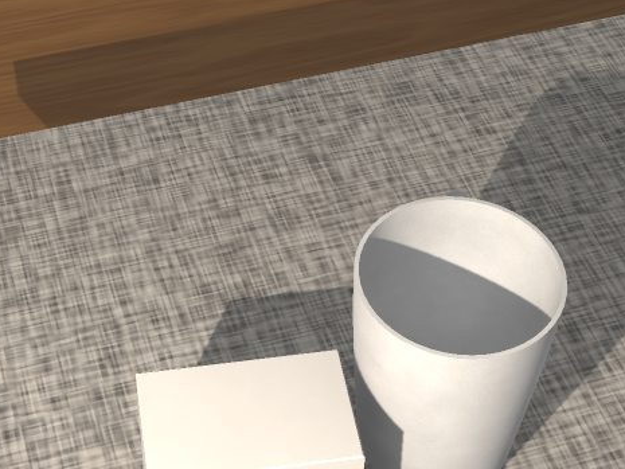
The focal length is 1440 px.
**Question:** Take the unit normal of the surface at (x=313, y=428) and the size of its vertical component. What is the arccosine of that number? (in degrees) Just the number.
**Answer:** 0

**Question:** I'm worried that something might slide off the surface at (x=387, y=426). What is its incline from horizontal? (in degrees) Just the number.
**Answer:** 85

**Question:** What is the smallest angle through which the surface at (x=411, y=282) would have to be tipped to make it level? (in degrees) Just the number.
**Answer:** 86

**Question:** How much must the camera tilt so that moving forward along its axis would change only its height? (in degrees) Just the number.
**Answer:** 42

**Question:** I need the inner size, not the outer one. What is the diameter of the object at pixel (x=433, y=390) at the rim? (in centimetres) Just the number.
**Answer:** 9

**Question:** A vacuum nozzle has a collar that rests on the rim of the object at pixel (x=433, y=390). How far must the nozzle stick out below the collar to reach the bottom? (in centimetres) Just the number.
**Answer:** 12

